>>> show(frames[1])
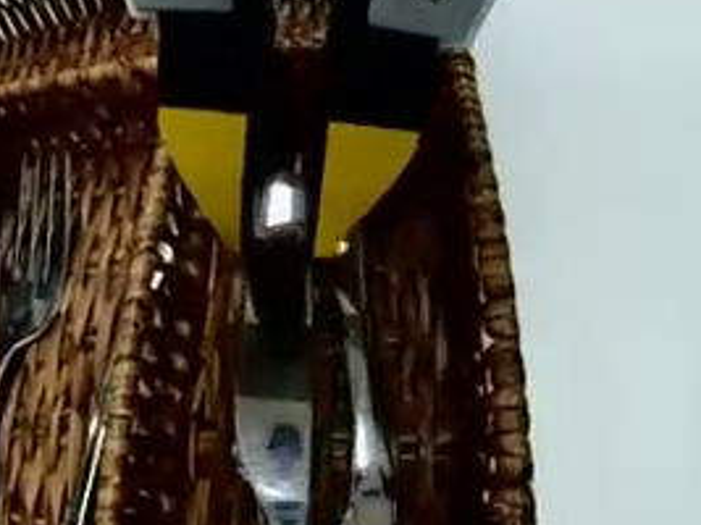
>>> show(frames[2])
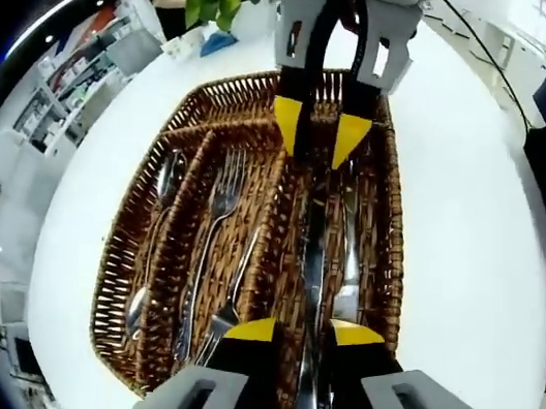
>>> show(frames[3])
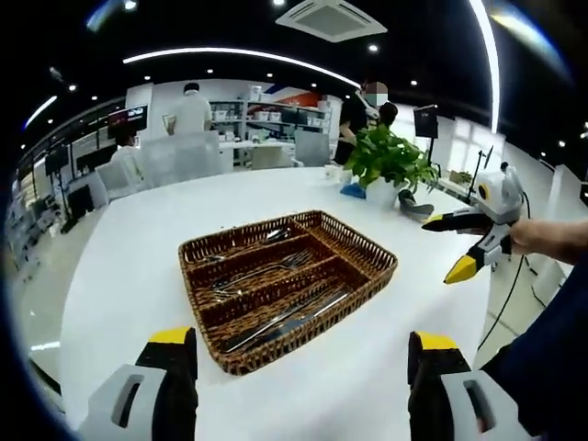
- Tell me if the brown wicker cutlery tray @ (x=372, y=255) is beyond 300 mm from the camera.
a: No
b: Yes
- b
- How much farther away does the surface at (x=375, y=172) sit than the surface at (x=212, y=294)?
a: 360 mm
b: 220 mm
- a
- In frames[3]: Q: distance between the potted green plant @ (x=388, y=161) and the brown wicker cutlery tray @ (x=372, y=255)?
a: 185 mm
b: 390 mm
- b
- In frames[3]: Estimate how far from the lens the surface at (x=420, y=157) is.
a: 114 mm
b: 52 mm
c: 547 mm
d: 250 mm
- c
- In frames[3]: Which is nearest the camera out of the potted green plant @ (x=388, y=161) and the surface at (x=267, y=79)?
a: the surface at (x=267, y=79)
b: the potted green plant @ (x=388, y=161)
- b
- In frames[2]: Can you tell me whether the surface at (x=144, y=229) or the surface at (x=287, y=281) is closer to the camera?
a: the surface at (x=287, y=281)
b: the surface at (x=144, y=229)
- a
